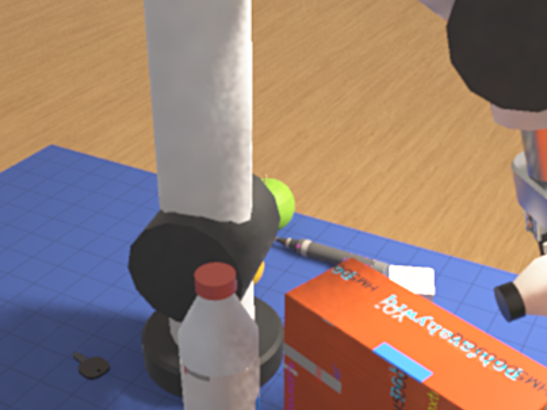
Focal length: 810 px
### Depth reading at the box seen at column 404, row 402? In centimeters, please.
Around 45.7cm.

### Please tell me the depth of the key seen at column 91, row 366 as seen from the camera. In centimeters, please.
Around 76.9cm.

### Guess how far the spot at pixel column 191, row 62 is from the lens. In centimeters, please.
Around 59.5cm.

